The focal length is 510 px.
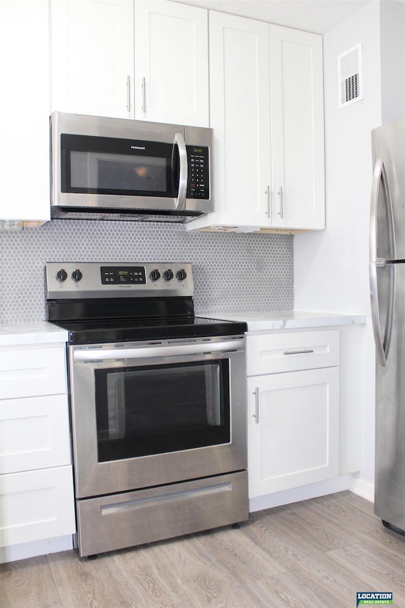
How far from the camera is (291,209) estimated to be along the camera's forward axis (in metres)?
2.74

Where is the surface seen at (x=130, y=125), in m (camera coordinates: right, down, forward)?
(-0.33, -0.80, 2.30)

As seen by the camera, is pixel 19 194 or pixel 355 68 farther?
pixel 355 68

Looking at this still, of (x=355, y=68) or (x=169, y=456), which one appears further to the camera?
(x=355, y=68)

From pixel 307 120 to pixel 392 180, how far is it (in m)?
0.88

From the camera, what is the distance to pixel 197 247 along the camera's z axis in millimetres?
2842

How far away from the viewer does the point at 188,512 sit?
2.14m

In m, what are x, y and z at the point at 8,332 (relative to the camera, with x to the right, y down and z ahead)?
(-0.74, 0.11, 1.95)

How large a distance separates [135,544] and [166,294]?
46.0 inches

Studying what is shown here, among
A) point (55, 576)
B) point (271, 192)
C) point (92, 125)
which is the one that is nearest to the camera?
point (55, 576)

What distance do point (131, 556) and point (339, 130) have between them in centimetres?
225

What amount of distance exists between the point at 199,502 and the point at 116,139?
5.29 feet

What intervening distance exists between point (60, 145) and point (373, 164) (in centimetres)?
134

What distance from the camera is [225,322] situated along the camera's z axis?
220 cm

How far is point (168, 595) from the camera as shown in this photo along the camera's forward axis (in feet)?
5.76

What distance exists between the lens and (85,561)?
1.98 meters

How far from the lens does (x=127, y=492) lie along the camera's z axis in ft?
6.66

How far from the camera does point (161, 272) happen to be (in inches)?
103

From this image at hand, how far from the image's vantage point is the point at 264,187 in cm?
265

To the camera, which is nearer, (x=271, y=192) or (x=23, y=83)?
(x=23, y=83)

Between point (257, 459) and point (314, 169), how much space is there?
1560 millimetres

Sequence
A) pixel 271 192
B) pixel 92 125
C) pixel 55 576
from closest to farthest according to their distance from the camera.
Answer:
pixel 55 576, pixel 92 125, pixel 271 192

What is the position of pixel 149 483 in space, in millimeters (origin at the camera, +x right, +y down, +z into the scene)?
(-216, 724, 2066)
